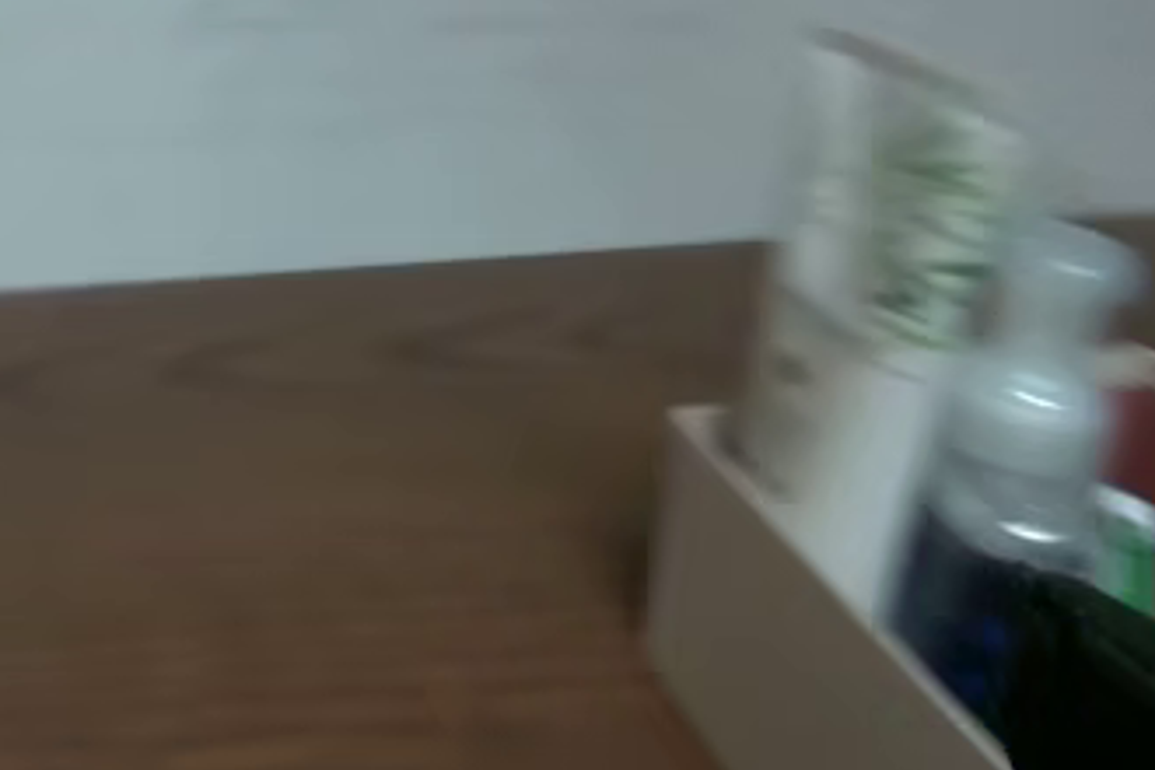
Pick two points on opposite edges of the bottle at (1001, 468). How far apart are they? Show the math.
Physical size ~ 4.1 cm
Edge pixels: (940, 453), (1093, 492)
Size in the image = sqrt((1093 - 940)**2 + (492 - 453)**2) = 158 px
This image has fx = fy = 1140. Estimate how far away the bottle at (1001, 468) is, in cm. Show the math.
Distance = focal length * physical size / size in the image = 1140 * 4.1 / 158 = 29.6 cm
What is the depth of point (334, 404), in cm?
51.9
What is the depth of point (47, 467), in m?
0.465
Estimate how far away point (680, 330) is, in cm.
60.5
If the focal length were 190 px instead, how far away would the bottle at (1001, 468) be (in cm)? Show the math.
Distance = focal length * physical size / size in the image = 190 * 4.1 / 158 = 4.9 cm
